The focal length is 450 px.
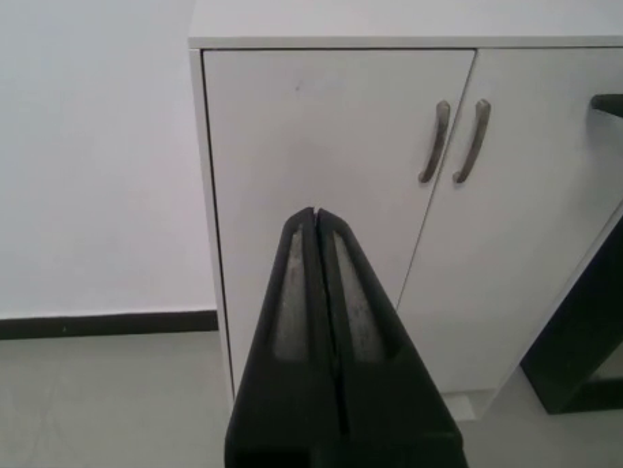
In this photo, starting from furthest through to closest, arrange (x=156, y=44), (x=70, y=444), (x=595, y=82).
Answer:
(x=70, y=444) > (x=156, y=44) > (x=595, y=82)

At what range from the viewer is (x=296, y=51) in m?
0.41

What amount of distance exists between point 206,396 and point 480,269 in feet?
2.18

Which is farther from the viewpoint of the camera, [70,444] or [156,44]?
[70,444]

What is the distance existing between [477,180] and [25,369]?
1.04 meters

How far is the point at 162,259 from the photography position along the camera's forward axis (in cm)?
94.5

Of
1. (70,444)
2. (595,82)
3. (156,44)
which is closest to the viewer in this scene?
(595,82)

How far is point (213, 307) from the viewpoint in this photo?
106.5 centimetres

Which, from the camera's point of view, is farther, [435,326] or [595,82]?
[435,326]

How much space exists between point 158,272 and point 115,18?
52.1cm

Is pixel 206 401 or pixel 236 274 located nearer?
pixel 236 274

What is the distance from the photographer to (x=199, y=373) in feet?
3.38

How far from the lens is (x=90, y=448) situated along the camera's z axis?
2.919 ft

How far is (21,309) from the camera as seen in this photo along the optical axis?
0.99 m

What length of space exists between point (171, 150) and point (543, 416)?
39.63 inches

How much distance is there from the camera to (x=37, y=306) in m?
0.99

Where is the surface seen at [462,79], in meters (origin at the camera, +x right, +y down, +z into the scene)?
(0.149, -0.153, 0.459)

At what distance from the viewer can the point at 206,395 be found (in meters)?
1.00

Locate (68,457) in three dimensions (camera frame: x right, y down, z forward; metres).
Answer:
(-0.498, 0.459, 0.870)

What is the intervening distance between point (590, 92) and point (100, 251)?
86.5 centimetres

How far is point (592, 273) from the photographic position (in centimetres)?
87.9

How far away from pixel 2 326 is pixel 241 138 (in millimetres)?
915

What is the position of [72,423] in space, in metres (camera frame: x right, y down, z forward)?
(-0.516, 0.409, 0.919)
